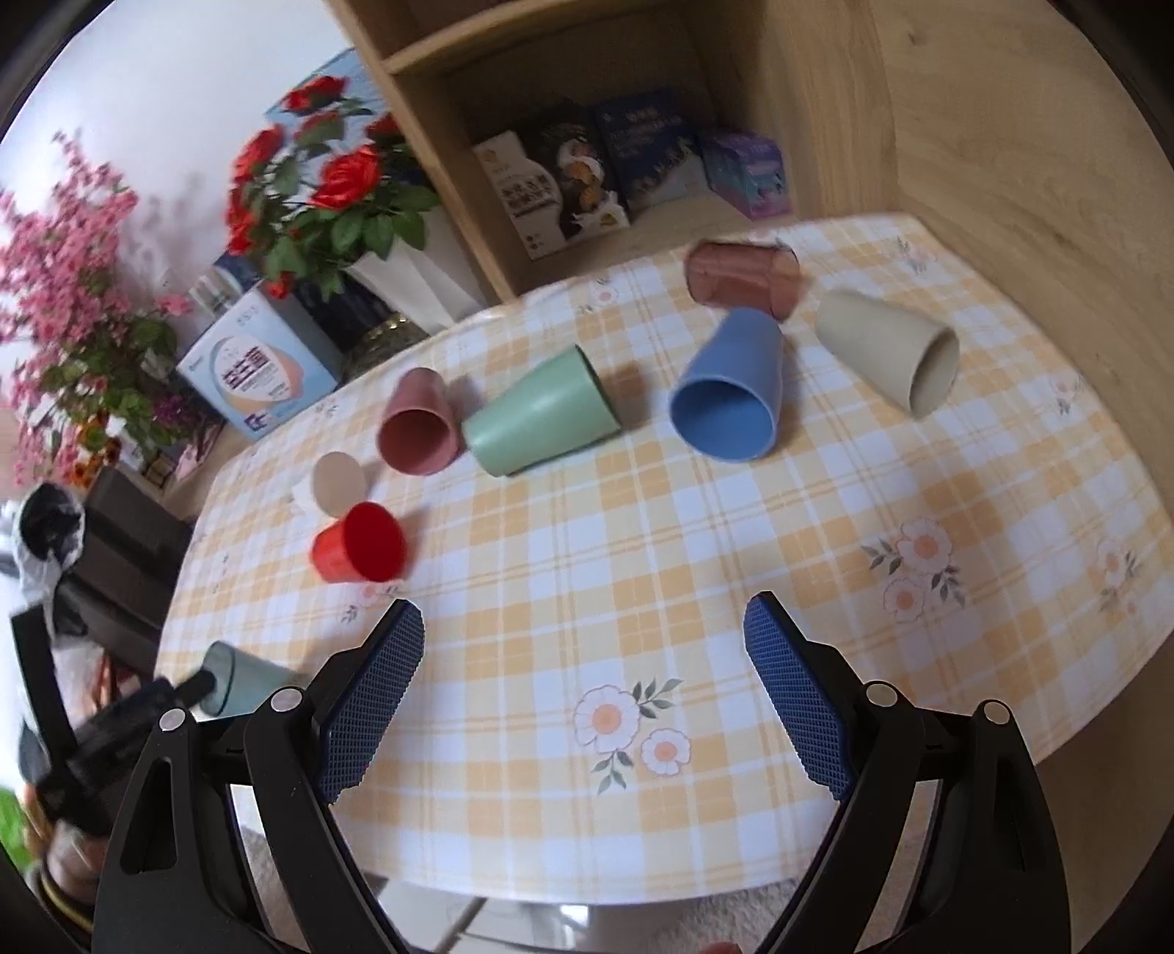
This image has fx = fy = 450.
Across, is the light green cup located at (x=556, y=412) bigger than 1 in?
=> Yes
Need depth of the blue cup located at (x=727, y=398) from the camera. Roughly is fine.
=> 12 in
